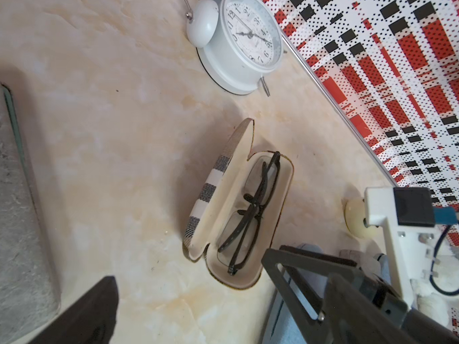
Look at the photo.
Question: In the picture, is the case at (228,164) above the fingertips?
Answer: Yes.

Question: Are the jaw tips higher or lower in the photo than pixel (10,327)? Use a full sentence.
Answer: In the photo, the jaw tips appear higher than pixel (10,327).

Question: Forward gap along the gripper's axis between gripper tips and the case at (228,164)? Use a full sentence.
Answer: In the pointing direction, the distance still to close between the jaws and the case at (228,164) is 13.3 centimeters.

